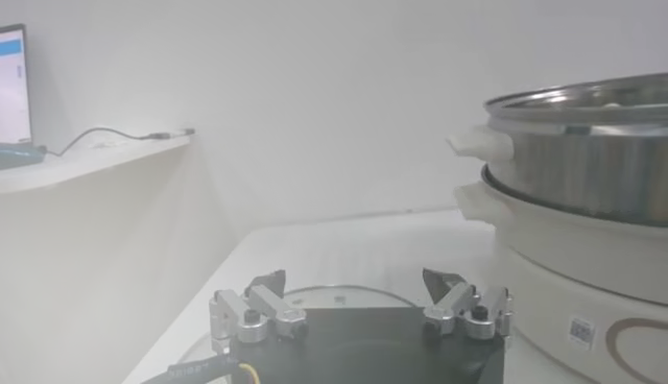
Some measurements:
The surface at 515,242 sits 12.0 inches from the camera.
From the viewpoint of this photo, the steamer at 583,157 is 9.0 inches away.
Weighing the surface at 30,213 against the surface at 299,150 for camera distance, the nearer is the surface at 299,150.
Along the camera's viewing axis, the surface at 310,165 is 27.8 inches out.
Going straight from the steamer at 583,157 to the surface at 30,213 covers 42.8 inches.
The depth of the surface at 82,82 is 28.6 inches.
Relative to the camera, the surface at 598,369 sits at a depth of 9.9 inches.
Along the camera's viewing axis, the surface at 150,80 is 27.7 inches out.
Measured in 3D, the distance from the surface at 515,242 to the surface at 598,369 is 4.2 inches.
